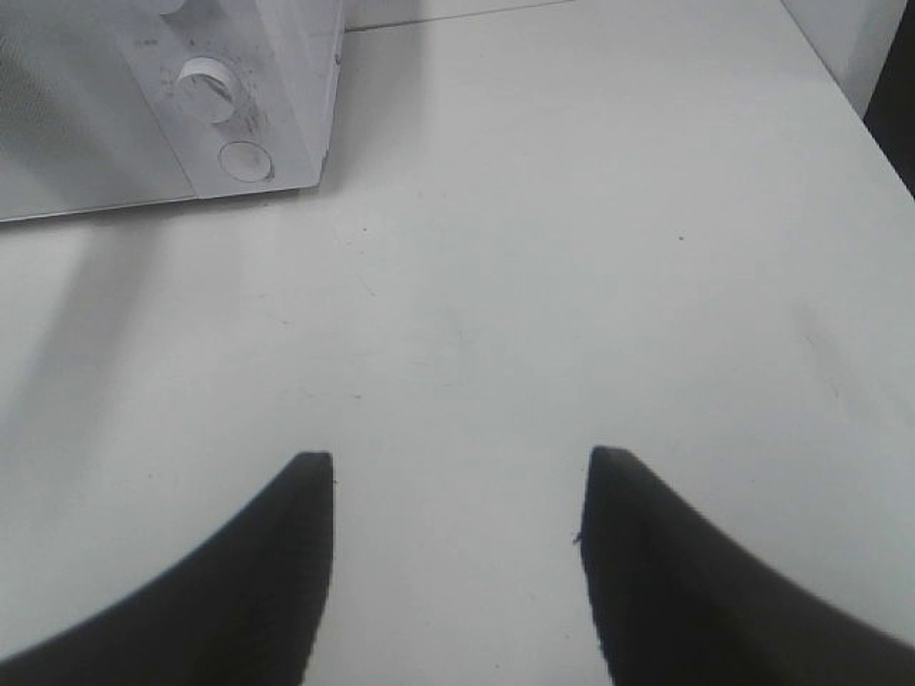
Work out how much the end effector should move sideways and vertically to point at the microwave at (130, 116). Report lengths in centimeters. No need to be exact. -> left by 21, then up by 3
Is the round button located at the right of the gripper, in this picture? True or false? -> false
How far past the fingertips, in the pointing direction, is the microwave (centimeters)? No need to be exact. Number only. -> 40
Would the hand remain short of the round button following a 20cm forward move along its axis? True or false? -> true
